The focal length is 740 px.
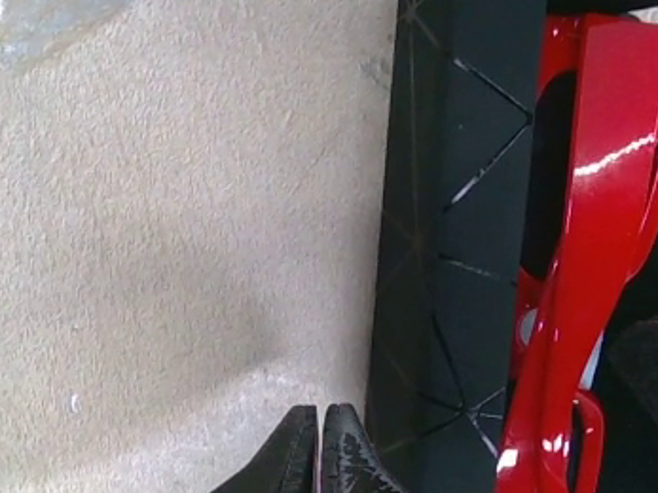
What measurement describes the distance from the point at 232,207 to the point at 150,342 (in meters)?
0.03

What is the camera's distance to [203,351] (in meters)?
0.16

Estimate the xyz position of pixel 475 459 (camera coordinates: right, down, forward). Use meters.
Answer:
(0.031, 0.046, 0.154)

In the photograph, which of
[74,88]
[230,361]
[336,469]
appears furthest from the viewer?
[230,361]

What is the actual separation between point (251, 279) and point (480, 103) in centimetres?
6.1

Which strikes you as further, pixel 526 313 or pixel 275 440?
pixel 526 313

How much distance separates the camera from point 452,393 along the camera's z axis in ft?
0.50

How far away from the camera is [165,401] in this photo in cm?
16.1

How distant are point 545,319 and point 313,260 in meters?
0.05

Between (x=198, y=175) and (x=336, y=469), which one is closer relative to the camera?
(x=336, y=469)

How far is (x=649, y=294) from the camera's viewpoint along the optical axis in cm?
17.6

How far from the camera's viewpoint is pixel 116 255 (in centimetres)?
15.2

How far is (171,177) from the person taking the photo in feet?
0.50

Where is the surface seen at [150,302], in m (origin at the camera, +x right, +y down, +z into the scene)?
(-0.037, 0.012, 0.156)

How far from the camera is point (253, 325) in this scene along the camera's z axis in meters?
0.17

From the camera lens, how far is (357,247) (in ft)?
0.56

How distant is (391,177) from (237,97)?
0.04 metres

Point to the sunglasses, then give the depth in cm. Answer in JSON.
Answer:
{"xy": [600, 177], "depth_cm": 15.2}
